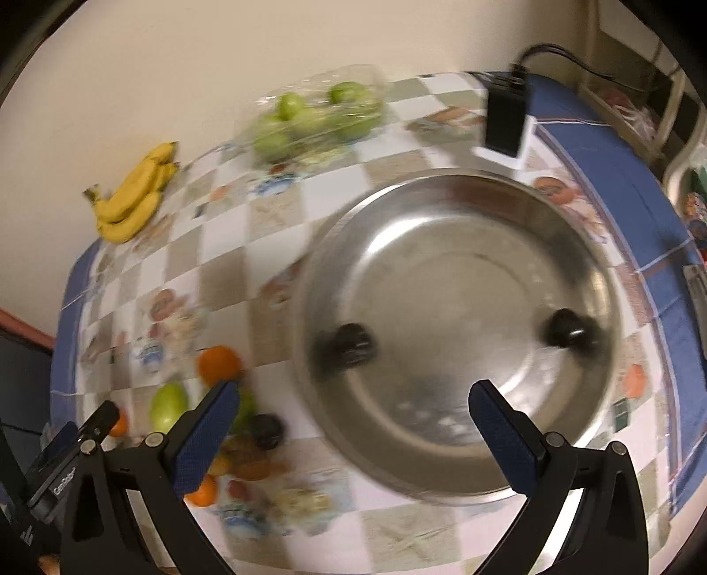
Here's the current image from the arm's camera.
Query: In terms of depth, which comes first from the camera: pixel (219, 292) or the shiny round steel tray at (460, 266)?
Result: The shiny round steel tray at (460, 266) is nearer the lens.
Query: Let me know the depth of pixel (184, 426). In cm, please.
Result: Roughly 6.7 centimeters from the viewpoint.
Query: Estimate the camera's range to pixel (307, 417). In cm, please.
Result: Looks like 18.4 centimeters.
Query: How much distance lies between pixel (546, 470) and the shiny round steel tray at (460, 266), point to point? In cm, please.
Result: Roughly 16.6 centimeters.
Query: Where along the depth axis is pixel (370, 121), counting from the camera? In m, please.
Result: Depth: 0.247 meters.
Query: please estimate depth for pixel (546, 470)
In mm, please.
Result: 49 millimeters from the camera.
